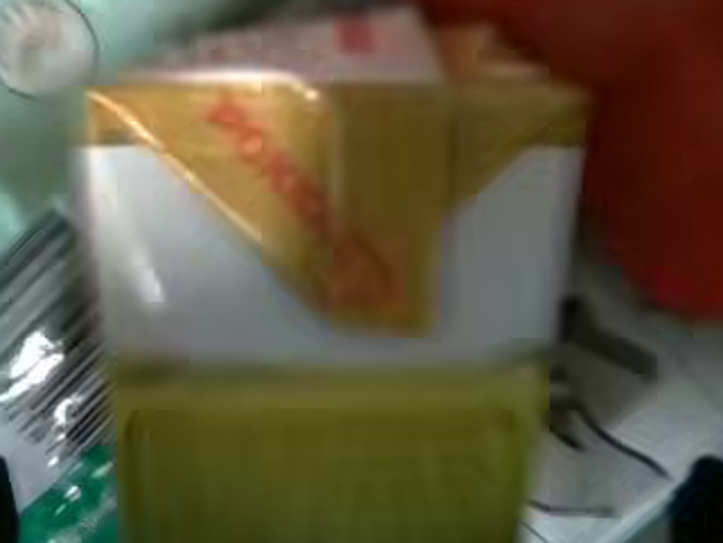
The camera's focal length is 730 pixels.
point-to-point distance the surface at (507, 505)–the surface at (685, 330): 0.066 metres
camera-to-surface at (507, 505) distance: 0.062 metres
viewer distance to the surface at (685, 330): 0.115 metres
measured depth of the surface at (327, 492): 0.061 metres
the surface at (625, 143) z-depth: 0.079 metres
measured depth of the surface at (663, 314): 0.113 metres
